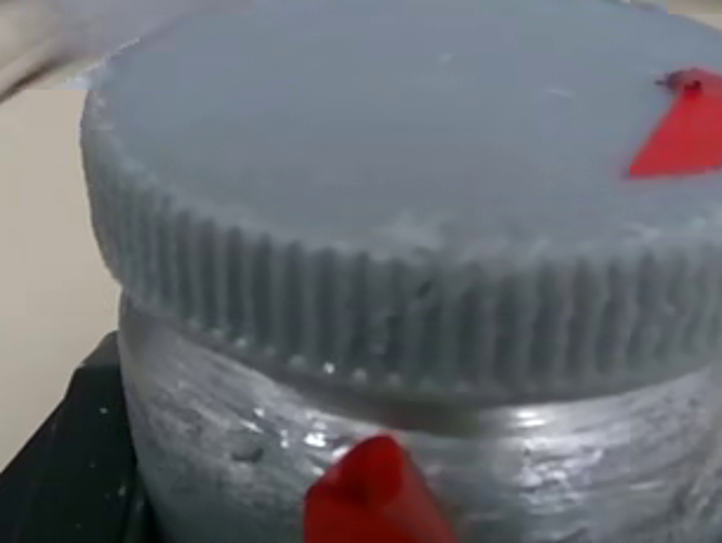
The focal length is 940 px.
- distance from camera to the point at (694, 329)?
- About 54 mm.
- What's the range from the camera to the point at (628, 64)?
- About 68 mm.
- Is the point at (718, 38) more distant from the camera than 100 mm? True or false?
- False.
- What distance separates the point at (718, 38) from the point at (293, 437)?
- About 44 mm.
